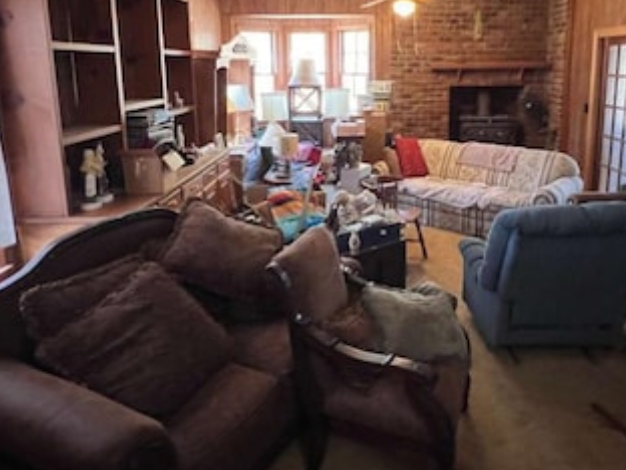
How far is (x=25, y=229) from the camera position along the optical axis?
2786 mm

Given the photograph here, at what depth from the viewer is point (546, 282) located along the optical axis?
2.58 meters

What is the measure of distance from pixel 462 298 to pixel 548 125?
379cm

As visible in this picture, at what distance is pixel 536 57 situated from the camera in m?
6.19

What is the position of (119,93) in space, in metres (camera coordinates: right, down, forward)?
(-1.19, -0.91, 3.20)

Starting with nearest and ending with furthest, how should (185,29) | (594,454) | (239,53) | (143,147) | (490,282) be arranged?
(594,454) < (490,282) < (143,147) < (185,29) < (239,53)

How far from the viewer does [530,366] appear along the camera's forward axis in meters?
2.78

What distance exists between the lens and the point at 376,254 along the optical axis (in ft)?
10.7

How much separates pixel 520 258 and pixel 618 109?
3394 millimetres

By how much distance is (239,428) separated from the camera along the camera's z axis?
1884mm

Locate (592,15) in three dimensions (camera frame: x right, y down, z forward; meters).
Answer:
(3.07, -2.41, 4.98)

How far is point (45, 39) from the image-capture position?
246 centimetres

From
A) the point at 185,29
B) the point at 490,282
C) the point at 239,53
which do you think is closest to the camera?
the point at 490,282

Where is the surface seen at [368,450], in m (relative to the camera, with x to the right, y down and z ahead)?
(0.25, 0.89, 2.29)

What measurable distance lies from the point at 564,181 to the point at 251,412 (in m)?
3.83

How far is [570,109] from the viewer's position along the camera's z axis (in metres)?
5.68

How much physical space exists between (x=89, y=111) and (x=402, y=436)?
266 cm

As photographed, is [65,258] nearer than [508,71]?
Yes

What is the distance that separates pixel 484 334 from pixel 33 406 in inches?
90.1

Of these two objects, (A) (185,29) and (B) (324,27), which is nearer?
(A) (185,29)

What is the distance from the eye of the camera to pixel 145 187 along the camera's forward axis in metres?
3.26

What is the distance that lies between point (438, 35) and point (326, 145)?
7.08ft
